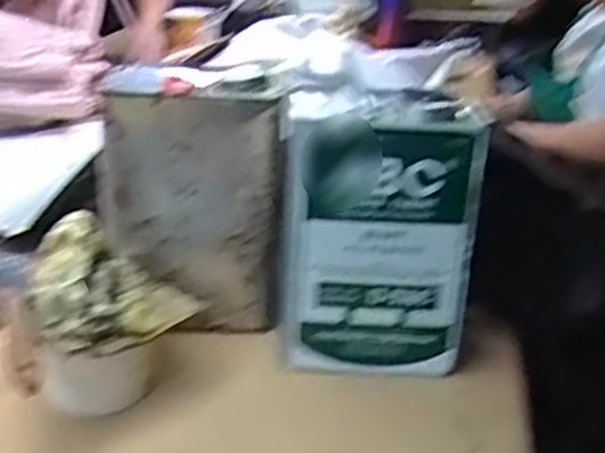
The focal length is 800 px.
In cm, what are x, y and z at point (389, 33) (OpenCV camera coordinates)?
(18.3, -41.0, 171.8)

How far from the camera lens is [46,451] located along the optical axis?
0.603 m

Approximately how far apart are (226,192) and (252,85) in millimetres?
100

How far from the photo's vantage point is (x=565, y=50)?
127.0 centimetres

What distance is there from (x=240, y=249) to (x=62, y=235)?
0.563 feet

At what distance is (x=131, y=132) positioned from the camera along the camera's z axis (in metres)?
0.673

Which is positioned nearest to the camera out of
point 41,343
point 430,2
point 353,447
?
point 41,343

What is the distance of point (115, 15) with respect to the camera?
4.680 feet

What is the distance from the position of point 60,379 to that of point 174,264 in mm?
141

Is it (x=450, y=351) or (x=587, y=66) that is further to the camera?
(x=587, y=66)

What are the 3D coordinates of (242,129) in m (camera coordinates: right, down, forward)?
(-0.051, -0.082, 0.676)

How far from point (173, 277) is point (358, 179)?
197 millimetres

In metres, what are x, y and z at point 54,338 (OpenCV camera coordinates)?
(-0.183, 0.083, 0.584)

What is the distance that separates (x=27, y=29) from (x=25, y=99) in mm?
165

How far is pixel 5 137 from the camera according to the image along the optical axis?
1079 millimetres

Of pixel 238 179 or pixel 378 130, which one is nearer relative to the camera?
pixel 378 130

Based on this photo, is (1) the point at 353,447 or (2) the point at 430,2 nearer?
(1) the point at 353,447

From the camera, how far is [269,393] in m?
0.695

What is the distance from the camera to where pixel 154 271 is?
0.721 meters

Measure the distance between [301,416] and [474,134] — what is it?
27.1 cm

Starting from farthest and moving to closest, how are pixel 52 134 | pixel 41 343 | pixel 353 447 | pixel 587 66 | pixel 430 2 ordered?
pixel 430 2 > pixel 587 66 > pixel 52 134 > pixel 353 447 > pixel 41 343

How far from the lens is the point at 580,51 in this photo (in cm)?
122.3

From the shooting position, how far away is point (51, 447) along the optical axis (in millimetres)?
607
